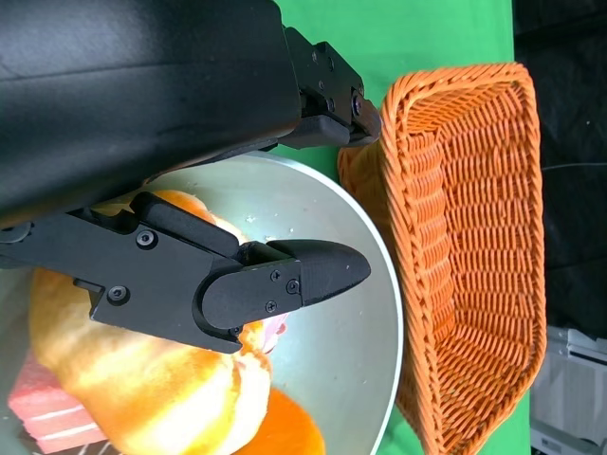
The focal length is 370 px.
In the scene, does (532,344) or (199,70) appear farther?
(532,344)

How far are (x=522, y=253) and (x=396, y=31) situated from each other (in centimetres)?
22.5

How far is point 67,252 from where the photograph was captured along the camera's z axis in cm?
8.0

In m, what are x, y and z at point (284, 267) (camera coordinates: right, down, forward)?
(-0.008, 0.012, 0.112)

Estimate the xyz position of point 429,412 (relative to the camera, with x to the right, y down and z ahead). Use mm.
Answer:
(75, 117, 233)

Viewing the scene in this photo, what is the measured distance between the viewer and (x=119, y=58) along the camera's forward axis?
0.209 ft

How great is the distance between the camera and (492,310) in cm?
36.4

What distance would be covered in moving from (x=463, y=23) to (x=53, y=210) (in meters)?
0.411

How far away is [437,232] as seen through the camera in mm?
353

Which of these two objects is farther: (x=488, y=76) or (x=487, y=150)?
(x=487, y=150)

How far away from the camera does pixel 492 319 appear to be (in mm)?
365

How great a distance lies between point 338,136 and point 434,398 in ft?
0.615

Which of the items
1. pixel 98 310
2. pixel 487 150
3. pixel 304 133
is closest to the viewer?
pixel 98 310

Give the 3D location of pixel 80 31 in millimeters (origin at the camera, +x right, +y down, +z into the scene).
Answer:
(-38, -32, 60)

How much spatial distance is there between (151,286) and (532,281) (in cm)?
34.6

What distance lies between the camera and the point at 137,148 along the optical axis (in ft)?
0.224

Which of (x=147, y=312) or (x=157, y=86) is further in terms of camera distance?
(x=147, y=312)

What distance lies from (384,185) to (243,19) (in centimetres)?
14.3

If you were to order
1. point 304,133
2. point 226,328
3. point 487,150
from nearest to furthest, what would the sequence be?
point 226,328 → point 304,133 → point 487,150

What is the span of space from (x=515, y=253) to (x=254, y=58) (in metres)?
0.329

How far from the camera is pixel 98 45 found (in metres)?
0.062

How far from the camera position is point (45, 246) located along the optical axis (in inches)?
3.04

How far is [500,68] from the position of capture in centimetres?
25.9
